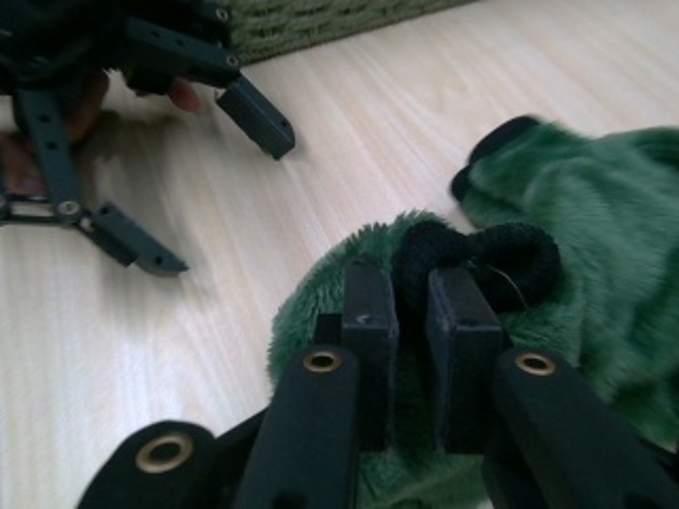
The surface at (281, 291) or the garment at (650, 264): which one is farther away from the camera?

The surface at (281, 291) is farther.

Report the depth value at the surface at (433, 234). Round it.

That's 4 inches.

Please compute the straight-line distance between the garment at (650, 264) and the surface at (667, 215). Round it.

About 1 inch, straight-line.

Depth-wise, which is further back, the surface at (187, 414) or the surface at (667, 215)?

the surface at (187, 414)

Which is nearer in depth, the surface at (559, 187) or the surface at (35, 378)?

The surface at (559, 187), by the look of it.

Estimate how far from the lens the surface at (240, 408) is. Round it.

The depth is 7 inches.

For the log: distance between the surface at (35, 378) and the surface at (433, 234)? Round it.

Best guess: 7 inches.

